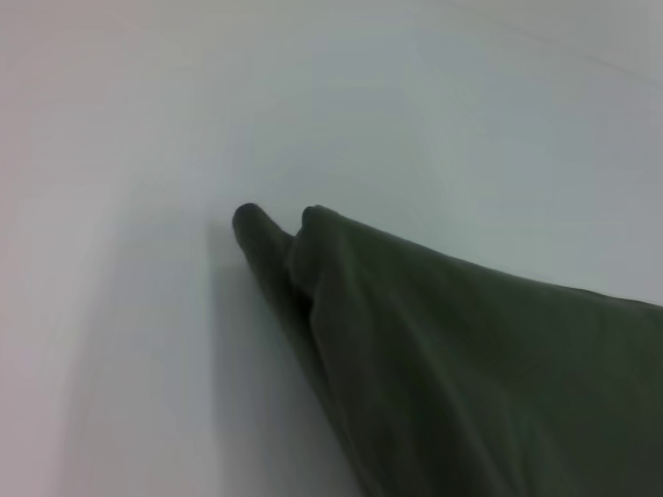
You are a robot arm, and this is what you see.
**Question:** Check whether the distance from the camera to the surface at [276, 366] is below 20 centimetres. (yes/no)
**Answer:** no

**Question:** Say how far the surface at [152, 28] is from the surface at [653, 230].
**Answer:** 299 millimetres

